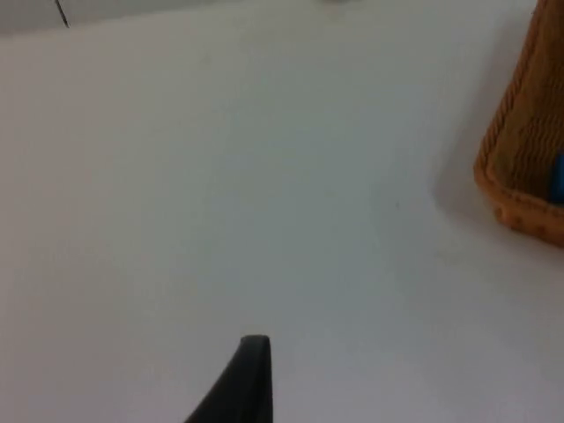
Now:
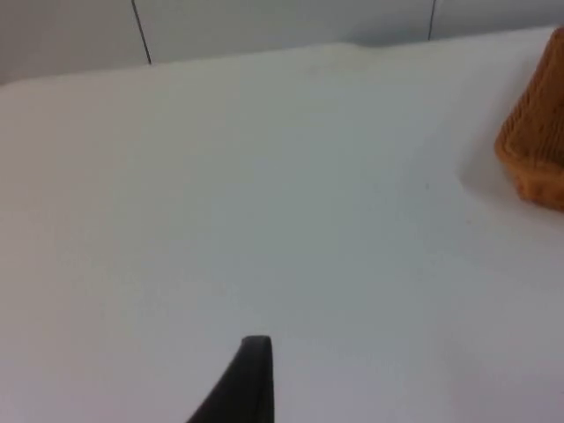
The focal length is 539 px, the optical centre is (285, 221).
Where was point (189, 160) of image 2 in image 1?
[124, 170]
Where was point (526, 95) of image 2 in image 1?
[510, 98]
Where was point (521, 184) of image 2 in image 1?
[500, 210]
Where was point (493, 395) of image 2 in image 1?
out of view
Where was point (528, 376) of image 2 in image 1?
out of view
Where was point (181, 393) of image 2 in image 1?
out of view
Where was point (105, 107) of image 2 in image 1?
[18, 93]
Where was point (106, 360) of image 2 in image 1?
out of view
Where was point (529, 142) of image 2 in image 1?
[509, 154]
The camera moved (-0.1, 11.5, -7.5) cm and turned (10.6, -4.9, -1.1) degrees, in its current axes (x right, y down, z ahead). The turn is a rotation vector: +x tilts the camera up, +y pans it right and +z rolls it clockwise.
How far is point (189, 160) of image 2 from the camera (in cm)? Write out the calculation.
In image 1: (124, 170)
Lens distortion: small
Corrected for the turn = (124, 170) rotated by (-10.6, 4.9, 1.1) degrees = (173, 267)
Disparity in y = 267 - 160 = 107 px
Pixels from centre = 267 - 221 = 46 px
Depth = (focal length * move down - pixels from centre * move ahead) / disparity = (539 * 11.5 - 46 * (-7.5)) / 107 = (6198.5 - (-345)) / 107 = 6543.5 / 107 = 61.2 cm
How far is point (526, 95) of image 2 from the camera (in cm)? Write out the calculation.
In image 1: (510, 98)
Lens distortion: small
Corrected for the turn = (510, 98) rotated by (-10.6, 4.9, 1.1) degrees = (561, 202)
Disparity in y = 202 - 95 = 107 px
Pixels from centre = 202 - 221 = -19 px
Depth = (focal length * move down - pixels from centre * move ahead) / disparity = (539 * 11.5 - (-19) * (-7.5)) / 107 = (6198.5 - 142.5) / 107 = 6056 / 107 = 56.6 cm
